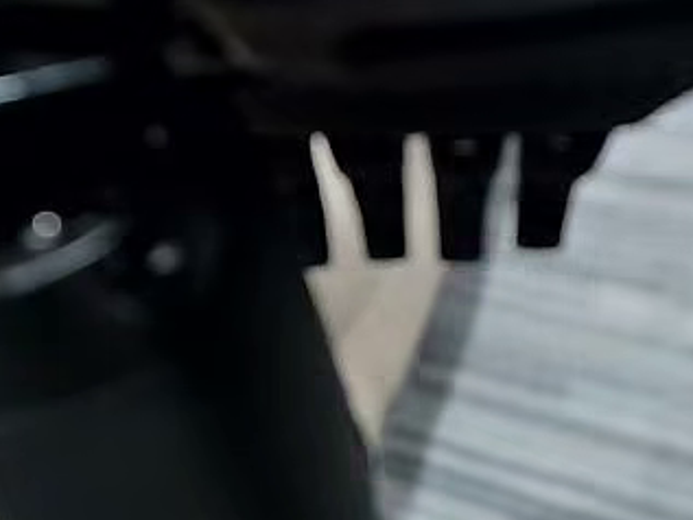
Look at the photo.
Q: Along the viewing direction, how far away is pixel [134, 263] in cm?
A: 6.9 centimeters.
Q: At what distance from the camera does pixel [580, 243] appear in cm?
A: 70.0 centimeters.
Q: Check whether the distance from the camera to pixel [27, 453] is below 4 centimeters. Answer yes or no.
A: No.
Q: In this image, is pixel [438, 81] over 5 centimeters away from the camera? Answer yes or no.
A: Yes.
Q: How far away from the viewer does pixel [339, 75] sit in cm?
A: 6.5 centimeters.
